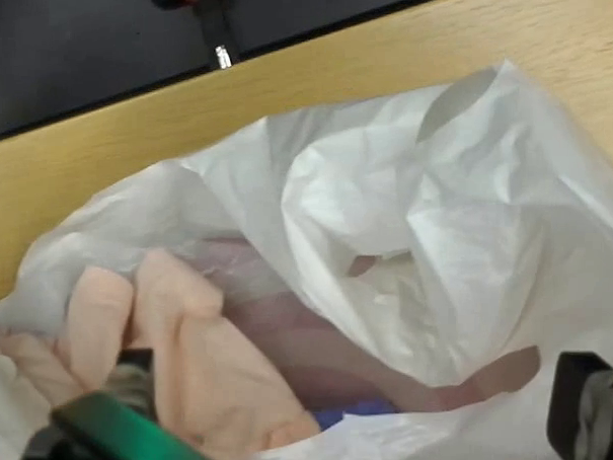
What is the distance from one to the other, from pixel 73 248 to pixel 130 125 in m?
0.078

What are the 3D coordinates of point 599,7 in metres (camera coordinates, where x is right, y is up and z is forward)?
(0.153, 0.117, 0.424)

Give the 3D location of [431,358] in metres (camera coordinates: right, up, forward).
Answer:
(0.058, -0.061, 0.359)

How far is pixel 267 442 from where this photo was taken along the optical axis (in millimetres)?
374

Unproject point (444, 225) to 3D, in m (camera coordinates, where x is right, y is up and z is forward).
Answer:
(0.057, 0.002, 0.325)

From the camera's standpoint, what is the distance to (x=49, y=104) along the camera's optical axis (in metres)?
0.508

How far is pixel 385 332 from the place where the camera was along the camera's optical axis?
0.357 metres

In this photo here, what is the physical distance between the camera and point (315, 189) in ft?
1.084

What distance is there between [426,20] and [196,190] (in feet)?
0.511

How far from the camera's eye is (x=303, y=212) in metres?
0.331

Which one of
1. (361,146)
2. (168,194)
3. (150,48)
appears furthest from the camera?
(150,48)

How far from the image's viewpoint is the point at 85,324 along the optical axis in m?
0.400

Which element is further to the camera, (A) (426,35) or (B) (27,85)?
(B) (27,85)

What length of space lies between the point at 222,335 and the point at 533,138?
18.3 cm

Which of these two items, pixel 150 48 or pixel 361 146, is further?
pixel 150 48

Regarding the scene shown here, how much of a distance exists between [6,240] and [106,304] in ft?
0.260

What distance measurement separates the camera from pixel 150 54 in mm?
502

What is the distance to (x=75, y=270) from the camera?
1.360 ft

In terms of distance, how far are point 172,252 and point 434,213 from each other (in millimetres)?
160

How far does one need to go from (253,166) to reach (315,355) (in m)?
0.125

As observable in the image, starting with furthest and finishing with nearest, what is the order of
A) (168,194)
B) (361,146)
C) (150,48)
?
(150,48) > (168,194) > (361,146)

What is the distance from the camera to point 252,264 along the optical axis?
0.415m
